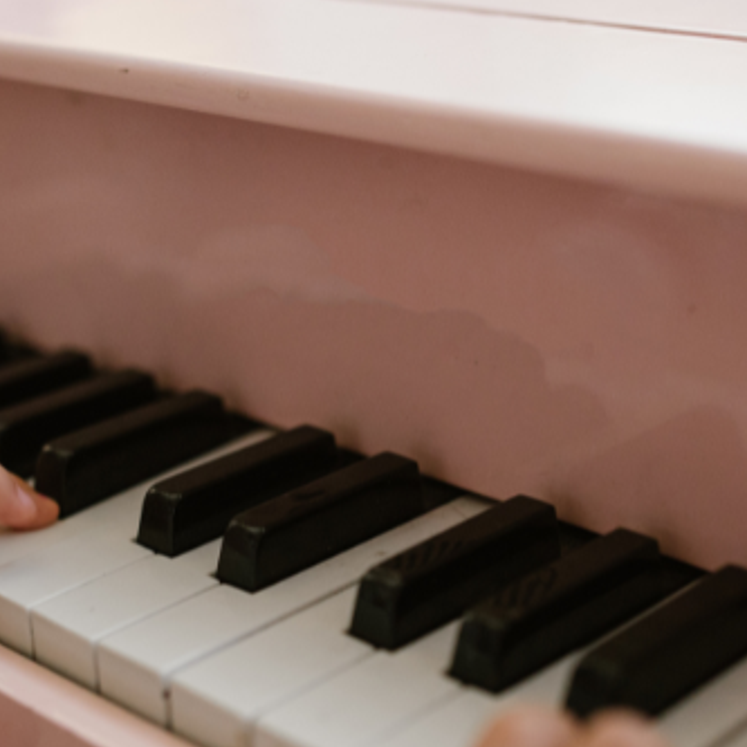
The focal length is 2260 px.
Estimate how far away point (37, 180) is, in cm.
62.0
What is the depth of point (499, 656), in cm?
45.2
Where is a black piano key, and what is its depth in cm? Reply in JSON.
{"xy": [680, 644], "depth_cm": 45.1}
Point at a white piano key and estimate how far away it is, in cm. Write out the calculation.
Position in the image: (243, 615)
Endpoints: (99, 687), (485, 503)
Size in the image = √((485 − 99)² + (687 − 503)²) = 428 px
Actual size ≈ 9.1 cm
Distance from the camera = focal length × actual size / size in the image = 2260 × 9.1 / 428 = 48.1 cm
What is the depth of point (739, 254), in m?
0.46
